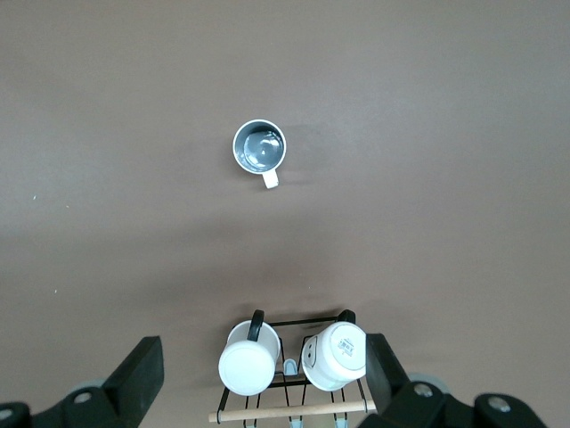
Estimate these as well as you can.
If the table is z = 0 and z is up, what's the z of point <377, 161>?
0.0 inches

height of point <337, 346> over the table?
5.8 inches

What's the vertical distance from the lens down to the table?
24.8 inches

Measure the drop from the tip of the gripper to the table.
18.8 inches

